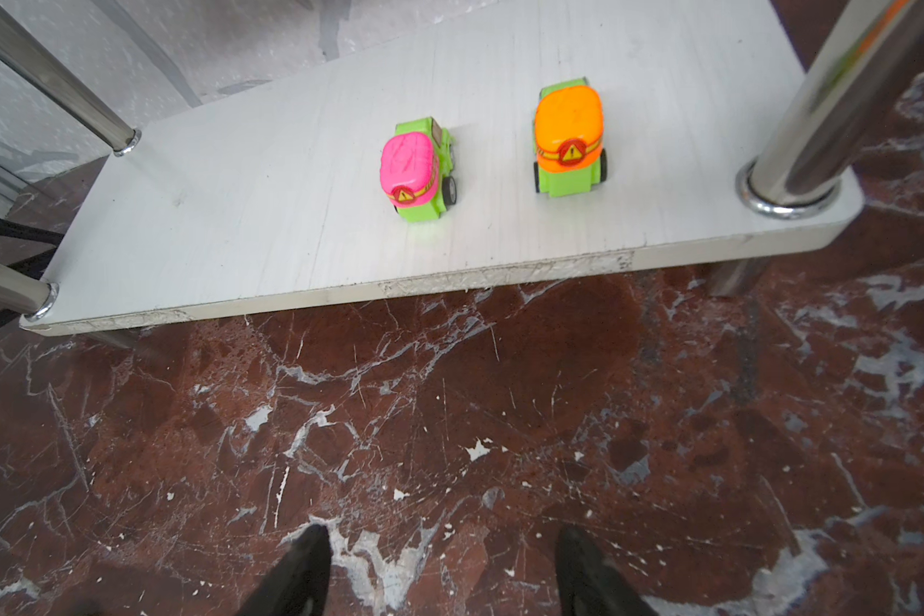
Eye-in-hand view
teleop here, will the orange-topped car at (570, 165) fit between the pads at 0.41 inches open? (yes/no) no
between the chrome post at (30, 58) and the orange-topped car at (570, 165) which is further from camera the chrome post
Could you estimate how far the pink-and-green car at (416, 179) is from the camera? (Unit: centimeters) 16.3 centimeters
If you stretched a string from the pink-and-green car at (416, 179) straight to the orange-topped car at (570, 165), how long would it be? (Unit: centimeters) 6.4 centimeters
